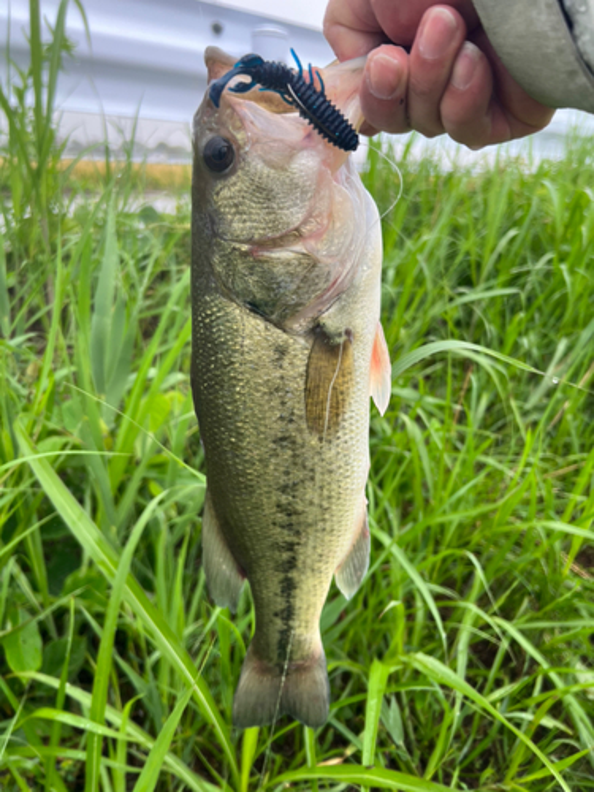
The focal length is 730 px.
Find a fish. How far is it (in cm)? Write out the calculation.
Pixel: (282, 376)
Opposite edges: (277, 95), (287, 713)
Span in pixels = √((287 - 277)² + (713 - 95)²) = 618 px
Physical span ≈ 30.3 cm
Distance = focal length × physical span / span in pixels = 730 × 30.3 / 618 = 35.8 cm
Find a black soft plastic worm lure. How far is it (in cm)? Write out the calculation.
Pixel: (292, 95)
Opposite edges: (235, 65), (358, 137)
Span in pixels = √((358 - 235)² + (137 - 65)²) = 143 px
Physical span ≈ 5.6 cm
Distance = focal length × physical span / span in pixels = 730 × 5.6 / 143 = 28.6 cm
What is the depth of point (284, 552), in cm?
37.8
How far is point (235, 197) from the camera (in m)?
0.356
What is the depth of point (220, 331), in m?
0.351
